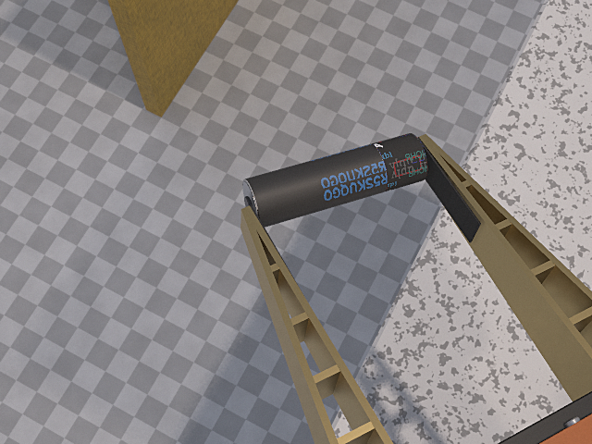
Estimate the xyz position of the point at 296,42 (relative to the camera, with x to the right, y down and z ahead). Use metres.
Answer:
(0.001, -0.324, 1.472)

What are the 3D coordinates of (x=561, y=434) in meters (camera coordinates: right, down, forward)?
(0.077, 0.061, 0.237)

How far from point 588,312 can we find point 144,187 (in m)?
1.166

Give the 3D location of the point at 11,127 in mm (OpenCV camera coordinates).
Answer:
(-490, -163, 1410)

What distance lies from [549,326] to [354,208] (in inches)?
43.07

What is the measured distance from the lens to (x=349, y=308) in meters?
1.300

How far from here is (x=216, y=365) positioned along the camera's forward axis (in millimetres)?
1267

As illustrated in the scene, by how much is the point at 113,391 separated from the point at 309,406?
106.1 centimetres

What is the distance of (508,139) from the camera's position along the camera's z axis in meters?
0.445

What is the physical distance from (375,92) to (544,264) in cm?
119.2

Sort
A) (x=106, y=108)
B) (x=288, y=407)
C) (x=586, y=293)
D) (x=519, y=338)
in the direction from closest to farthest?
(x=586, y=293)
(x=519, y=338)
(x=288, y=407)
(x=106, y=108)

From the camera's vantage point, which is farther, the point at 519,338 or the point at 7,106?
the point at 7,106

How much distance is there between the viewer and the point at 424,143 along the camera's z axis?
0.974ft

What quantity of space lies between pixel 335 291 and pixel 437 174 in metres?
1.023

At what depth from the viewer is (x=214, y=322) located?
50.82 inches

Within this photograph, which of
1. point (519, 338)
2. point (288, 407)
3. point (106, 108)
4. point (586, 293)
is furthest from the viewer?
point (106, 108)

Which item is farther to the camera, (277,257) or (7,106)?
(7,106)

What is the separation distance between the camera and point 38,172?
4.528 feet

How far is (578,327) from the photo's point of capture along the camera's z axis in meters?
0.269

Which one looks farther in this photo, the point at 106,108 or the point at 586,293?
the point at 106,108

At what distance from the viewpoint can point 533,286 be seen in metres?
0.267

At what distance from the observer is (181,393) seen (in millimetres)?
1252

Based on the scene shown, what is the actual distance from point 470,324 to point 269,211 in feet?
0.558
